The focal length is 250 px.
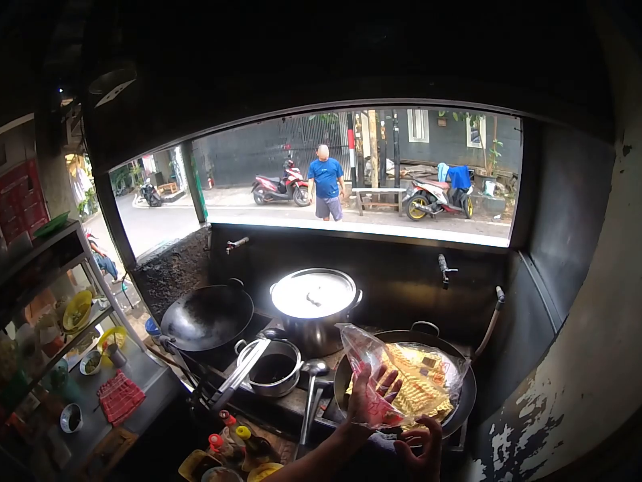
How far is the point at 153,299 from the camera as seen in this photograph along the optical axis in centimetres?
100.7

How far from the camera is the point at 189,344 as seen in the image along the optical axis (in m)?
0.90

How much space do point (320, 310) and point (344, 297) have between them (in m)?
0.11

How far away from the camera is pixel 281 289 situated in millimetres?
957

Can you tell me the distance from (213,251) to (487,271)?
1364 mm

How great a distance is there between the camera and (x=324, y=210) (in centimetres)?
379.1

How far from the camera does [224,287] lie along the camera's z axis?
1.16 metres

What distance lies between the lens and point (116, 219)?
0.86m

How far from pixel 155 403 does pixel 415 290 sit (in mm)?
1184

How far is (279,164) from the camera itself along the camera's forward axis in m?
7.23

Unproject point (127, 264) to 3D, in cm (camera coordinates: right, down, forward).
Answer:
(-91.3, 10.4, 90.2)

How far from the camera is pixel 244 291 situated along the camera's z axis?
1152mm

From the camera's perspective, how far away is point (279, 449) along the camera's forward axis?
57.5 centimetres

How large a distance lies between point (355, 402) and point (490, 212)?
184.64 inches

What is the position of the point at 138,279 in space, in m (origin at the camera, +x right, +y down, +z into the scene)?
(-0.873, 0.177, 0.933)

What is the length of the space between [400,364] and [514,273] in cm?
55.4

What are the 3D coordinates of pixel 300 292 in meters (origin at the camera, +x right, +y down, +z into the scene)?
(-0.078, 0.197, 0.936)
